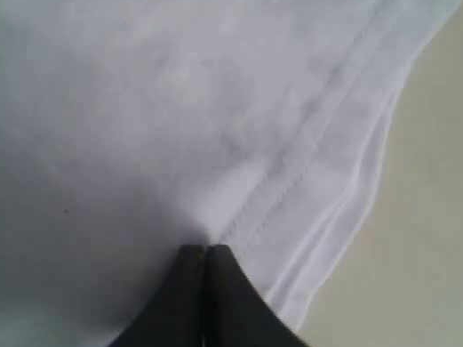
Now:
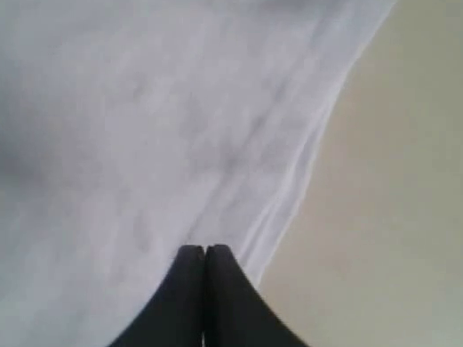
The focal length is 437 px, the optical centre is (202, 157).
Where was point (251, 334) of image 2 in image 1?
on the gripper
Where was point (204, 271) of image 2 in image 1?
on the gripper
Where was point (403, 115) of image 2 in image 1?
out of view
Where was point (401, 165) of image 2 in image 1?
out of view
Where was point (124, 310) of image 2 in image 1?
out of view
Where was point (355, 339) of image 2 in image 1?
out of view
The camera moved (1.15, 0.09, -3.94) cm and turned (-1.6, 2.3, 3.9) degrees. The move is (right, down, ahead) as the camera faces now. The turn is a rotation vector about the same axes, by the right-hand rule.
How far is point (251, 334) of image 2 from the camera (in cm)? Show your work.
In image 1: it moves with the camera, so can't triangulate
Depth ≈ 7.5 cm
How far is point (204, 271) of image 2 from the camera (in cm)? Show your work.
In image 1: it moves with the camera, so can't triangulate
Depth ≈ 10.0 cm
